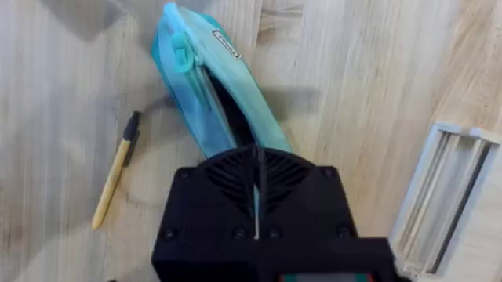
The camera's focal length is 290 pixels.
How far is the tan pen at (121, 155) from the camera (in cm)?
34.1
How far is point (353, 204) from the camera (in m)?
0.37
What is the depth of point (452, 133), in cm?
34.0
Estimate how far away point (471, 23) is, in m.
0.35
